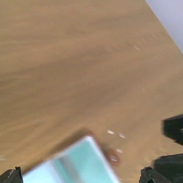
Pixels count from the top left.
(1) Which side would I find the card holder at pixel (93,141) on relative to my fingers, left or right?
1) left 2) right
Solution: 2)
(2) How far is the card holder at pixel (93,141) beyond where the jaws currently end, along the gripper axis?
1) 0.32 metres 2) 0.19 metres 3) 0.55 metres
Solution: 2)
